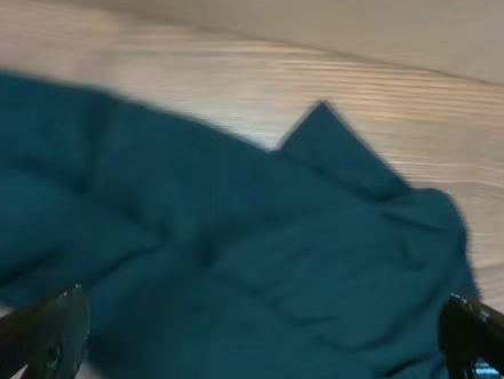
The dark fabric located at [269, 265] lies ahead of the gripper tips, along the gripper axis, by 22 centimeters.
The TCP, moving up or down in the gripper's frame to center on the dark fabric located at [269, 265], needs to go 17 centimeters down.
